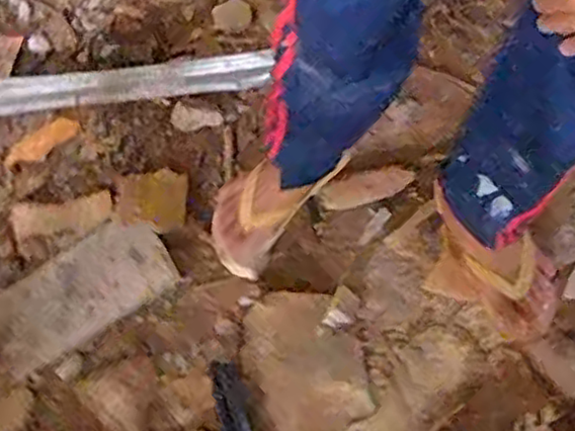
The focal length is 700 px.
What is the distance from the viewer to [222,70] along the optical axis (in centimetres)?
103.5

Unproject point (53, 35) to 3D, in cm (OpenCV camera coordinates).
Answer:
(-41.4, -31.8, 121.8)

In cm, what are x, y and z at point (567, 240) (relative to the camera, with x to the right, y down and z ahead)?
(39.2, 3.3, 98.5)

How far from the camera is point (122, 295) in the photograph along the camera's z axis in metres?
1.03

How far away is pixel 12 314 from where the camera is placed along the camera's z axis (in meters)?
1.04

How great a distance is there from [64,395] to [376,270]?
1.472 ft

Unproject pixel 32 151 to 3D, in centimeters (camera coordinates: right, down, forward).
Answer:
(-40.9, -10.6, 113.4)

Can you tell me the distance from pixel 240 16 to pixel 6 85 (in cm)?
41.0

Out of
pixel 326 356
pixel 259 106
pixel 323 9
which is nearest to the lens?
pixel 323 9

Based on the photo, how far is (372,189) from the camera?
103.6 cm

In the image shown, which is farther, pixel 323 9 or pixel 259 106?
pixel 259 106

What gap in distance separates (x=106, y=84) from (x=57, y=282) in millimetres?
314

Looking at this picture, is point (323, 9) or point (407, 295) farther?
point (407, 295)

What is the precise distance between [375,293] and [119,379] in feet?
1.18

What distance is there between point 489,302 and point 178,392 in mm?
426

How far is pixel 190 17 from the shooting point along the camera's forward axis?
3.963 feet

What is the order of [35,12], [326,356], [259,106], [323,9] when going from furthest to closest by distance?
[35,12], [259,106], [326,356], [323,9]

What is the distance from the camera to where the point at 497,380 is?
91.1 cm

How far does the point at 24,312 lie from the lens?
40.88 inches

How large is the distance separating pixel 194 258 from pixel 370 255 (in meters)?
0.26

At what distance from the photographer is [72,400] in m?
0.97

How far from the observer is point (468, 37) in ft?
3.80

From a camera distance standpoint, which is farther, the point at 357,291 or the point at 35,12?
the point at 35,12
